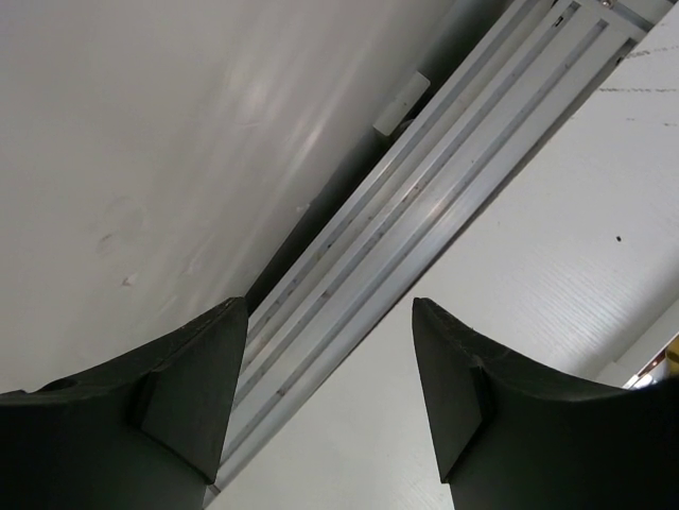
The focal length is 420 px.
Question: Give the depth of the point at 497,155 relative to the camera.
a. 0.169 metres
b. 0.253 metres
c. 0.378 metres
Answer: c

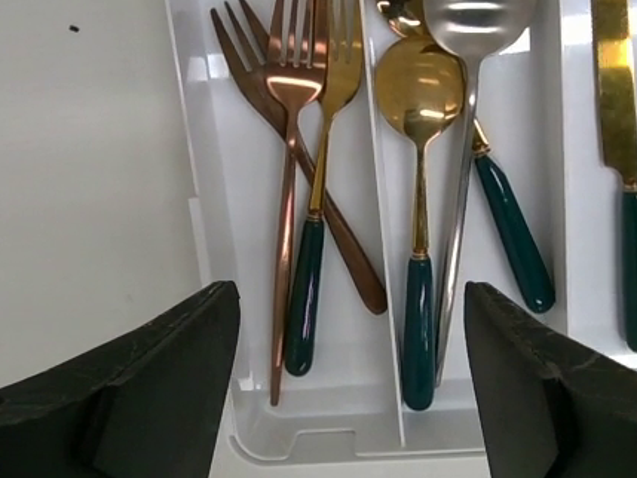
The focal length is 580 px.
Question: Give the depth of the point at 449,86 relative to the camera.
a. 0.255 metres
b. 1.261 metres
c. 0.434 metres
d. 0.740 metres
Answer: a

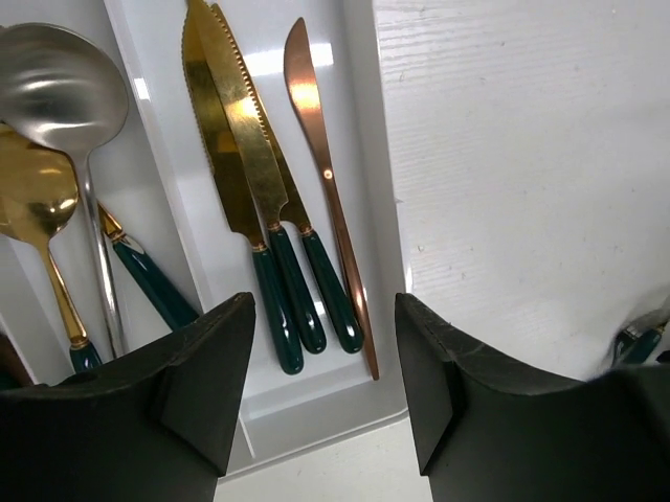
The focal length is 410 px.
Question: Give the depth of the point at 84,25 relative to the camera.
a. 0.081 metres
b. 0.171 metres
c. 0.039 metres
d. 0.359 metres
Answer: b

